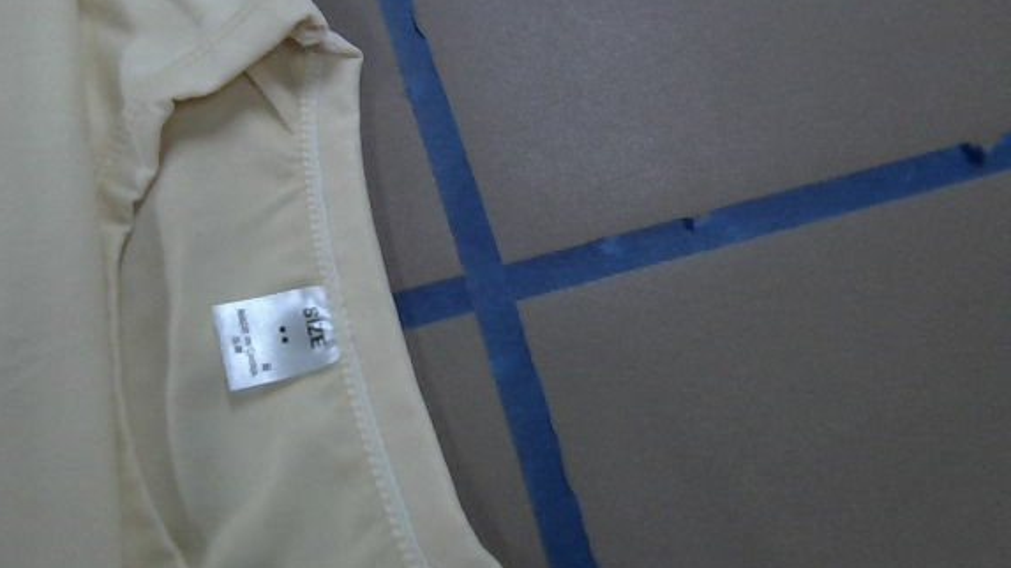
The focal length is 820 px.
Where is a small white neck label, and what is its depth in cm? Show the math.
Location: (276, 336)
Opposite edges: (222, 348), (330, 324)
Size in the image = √((330 - 222)² + (348 - 324)²) = 111 px
Physical size ≈ 2.6 cm
Depth = focal length · physical size / size in the image = 820 · 2.6 / 111 = 19.2 cm
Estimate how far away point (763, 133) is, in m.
0.209
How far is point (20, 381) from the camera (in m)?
0.187
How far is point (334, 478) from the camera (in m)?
0.179
